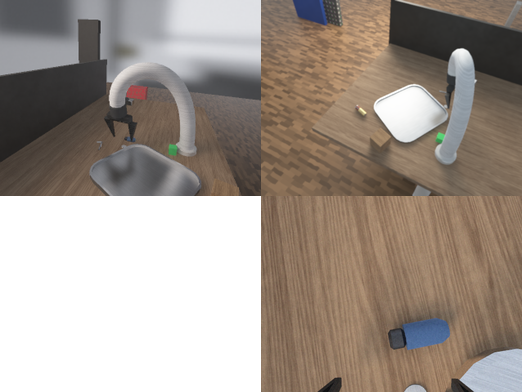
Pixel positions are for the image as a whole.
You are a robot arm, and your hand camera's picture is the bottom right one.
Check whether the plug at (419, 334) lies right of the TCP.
Yes.
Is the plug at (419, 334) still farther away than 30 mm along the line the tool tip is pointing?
No.
